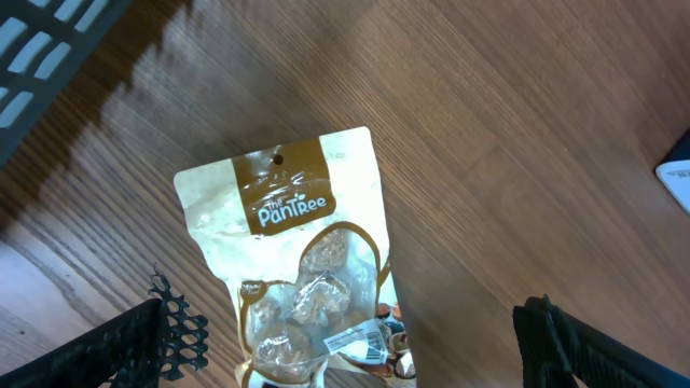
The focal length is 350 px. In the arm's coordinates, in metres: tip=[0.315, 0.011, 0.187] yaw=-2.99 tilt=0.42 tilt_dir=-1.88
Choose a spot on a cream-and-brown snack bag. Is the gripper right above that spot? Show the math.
Cream-and-brown snack bag: at (284, 203)
Going straight down, the gripper lands at: (299, 220)
Offset right in the image ≈ -0.011 m
Offset up in the image ≈ 0.014 m
Image right, in the arm's axes = (cos(yaw), sin(yaw)) = (cos(-2.99), sin(-2.99)) = (-0.989, -0.151)
Image up, in the arm's axes = (-sin(yaw), cos(yaw)) = (0.151, -0.989)
Move = offset right × image right + offset up × image up = -0.011 × (-0.989, -0.151) + 0.014 × (0.151, -0.989) = (0.013, -0.012) m
Target = tip + move = (0.315, 0.011) + (0.013, -0.012) = (0.328, -0.001) m
Distance to move = √(0.013² + (-0.012)²) = 0.018 m
Lined up (within 0.02 m)? 0.018 < 0.02, so yes
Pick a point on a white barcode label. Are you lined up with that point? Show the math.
White barcode label: at (358, 343)
Going straight down, the gripper lands at: (299, 220)
Offset right in the image ≈ 0.045 m
Offset up in the image ≈ -0.095 m
Image right, in the arm's axes = (cos(yaw), sin(yaw)) = (cos(-2.99), sin(-2.99)) = (-0.989, -0.151)
Image up, in the arm's axes = (-sin(yaw), cos(yaw)) = (0.151, -0.989)
Move = offset right × image right + offset up × image up = 0.045 × (-0.989, -0.151) + (-0.095) × (0.151, -0.989) = (-0.059, 0.087) m
Target = tip + move = (0.315, 0.011) + (-0.059, 0.087) = (0.256, 0.098) m
Distance to move = √((-0.059)² + 0.087²) = 0.105 m
Lined up (within 0.02 m)? 0.105 ≥ 0.02, so no
